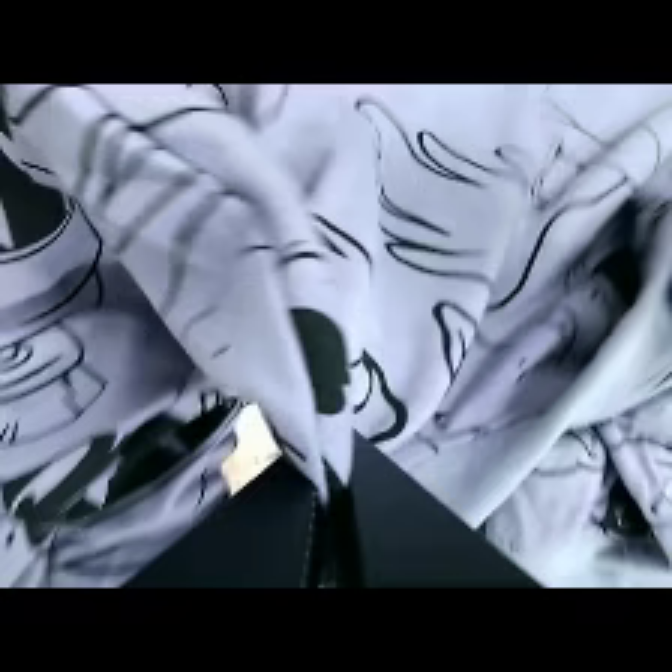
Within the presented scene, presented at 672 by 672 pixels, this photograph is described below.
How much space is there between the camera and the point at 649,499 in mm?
350

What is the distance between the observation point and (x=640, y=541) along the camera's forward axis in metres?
0.373

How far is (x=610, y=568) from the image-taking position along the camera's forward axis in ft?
1.218

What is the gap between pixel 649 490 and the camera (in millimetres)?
348
